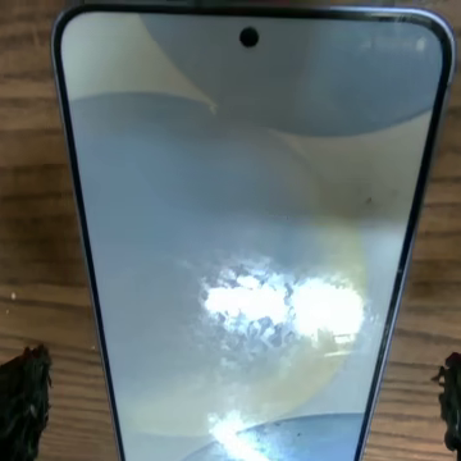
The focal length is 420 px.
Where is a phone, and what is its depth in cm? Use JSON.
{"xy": [251, 231], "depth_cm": 9.3}
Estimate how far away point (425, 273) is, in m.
0.106
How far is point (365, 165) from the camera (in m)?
0.085
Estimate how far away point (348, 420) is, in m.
0.118
